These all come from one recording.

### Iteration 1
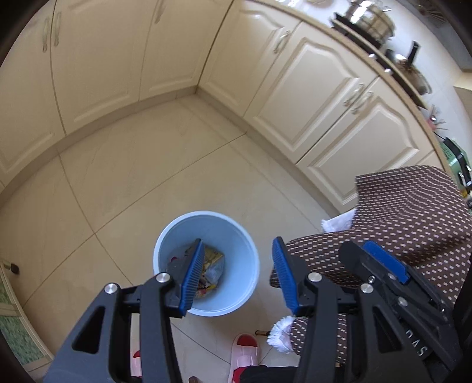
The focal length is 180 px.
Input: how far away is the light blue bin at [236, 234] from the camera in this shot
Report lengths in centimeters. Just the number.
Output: 46.5
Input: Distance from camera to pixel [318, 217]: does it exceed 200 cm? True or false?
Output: false
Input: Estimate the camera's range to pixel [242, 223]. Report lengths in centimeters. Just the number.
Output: 76.6
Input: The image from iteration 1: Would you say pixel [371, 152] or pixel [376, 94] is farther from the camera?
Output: pixel [371, 152]

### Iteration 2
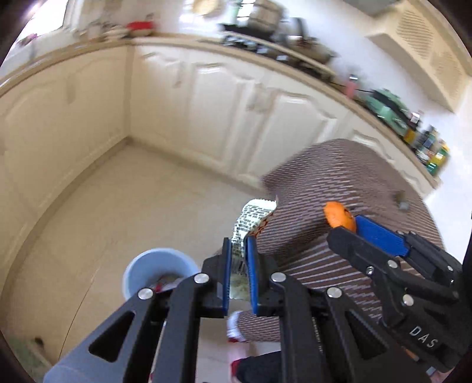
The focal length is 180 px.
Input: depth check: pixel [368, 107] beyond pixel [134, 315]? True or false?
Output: true
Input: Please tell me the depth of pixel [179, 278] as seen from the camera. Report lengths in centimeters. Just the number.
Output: 64.1
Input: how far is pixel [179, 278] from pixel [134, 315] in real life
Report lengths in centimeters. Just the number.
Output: 67.7
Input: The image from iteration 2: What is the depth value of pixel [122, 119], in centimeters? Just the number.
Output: 95.9
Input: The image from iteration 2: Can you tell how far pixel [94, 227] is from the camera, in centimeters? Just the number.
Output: 70.4
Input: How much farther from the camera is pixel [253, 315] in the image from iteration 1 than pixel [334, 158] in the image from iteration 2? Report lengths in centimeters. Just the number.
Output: 29.5
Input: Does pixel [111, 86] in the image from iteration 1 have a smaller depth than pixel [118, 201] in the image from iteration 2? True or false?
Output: true
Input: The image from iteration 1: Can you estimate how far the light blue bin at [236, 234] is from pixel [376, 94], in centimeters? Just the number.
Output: 78.2
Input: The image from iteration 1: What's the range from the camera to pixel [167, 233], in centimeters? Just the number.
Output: 37.6
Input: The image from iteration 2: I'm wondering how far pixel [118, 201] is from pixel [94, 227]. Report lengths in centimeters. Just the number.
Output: 21.4
